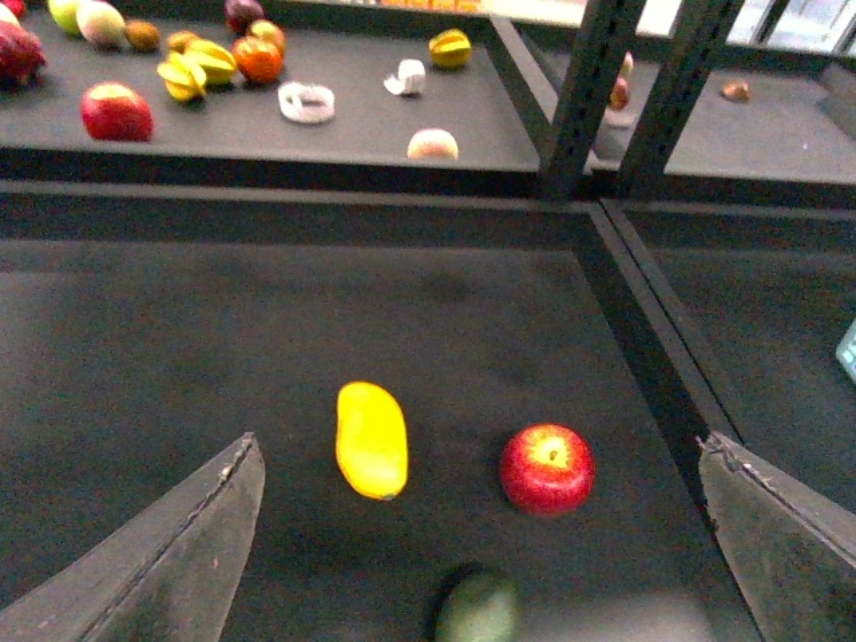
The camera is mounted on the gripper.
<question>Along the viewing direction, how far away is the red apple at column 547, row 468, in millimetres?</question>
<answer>I'd estimate 445 mm.</answer>
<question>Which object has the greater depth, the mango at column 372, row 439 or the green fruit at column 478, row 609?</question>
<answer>It would be the mango.</answer>
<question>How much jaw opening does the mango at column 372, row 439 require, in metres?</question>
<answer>0.064 m or so.</answer>
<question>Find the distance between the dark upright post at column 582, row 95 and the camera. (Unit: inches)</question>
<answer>The depth is 25.0 in.</answer>
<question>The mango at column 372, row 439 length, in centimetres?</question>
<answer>10.8 cm, roughly.</answer>
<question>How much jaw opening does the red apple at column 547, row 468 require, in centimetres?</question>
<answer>Something like 8.0 cm.</answer>
